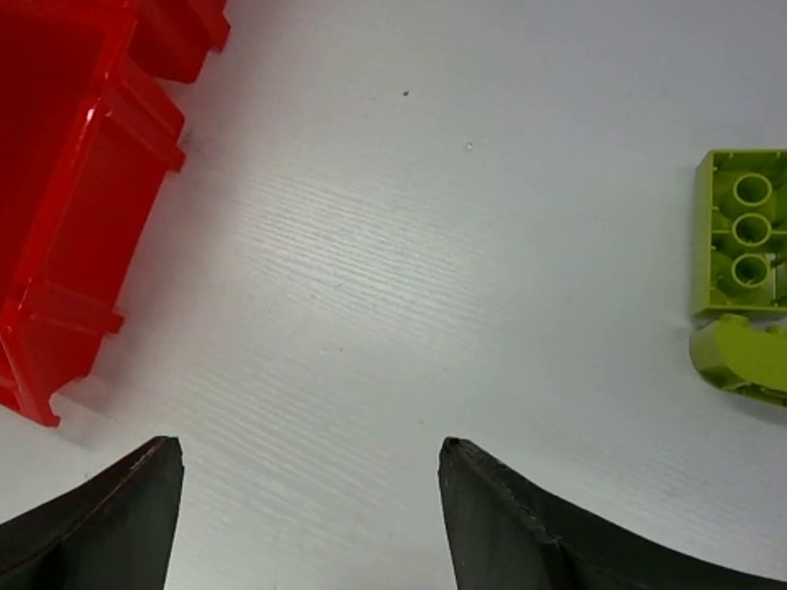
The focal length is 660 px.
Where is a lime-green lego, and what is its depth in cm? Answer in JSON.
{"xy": [749, 189], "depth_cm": 25.3}
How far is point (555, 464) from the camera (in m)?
0.271
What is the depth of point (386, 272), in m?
0.300
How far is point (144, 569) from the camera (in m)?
0.120
